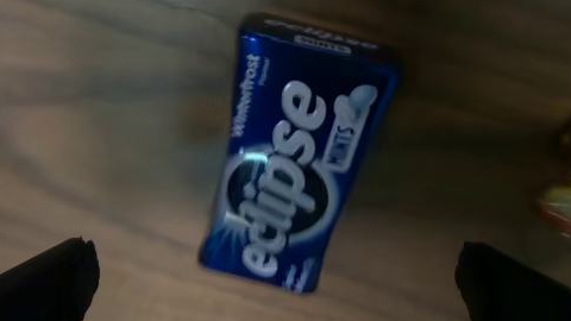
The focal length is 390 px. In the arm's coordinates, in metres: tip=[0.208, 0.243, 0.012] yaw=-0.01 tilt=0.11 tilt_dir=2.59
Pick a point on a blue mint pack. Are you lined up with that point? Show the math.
Blue mint pack: pixel (305, 149)
Where the gripper would land: (283, 233)
Gap right in the image ≈ 0.005 m
Gap up in the image ≈ 0.026 m
Image right, in the arm's axes = (cos(yaw), sin(yaw)) = (cos(-0.01), sin(-0.01)) = (1.000, -0.010)
Image up, in the arm's axes = (-sin(yaw), cos(yaw)) = (0.010, 1.000)
Move = gap right × image right + gap up × image up = 0.005 × (1.000, -0.010) + 0.026 × (0.010, 1.000) = (0.005, 0.026) m
Target = tip + move = (0.208, 0.243) + (0.005, 0.026) = (0.213, 0.269) m
Length of the move = √(0.005² + 0.026²) = 0.026 m
Lined up (within 0.02 m)? 0.026 ≥ 0.02, so no
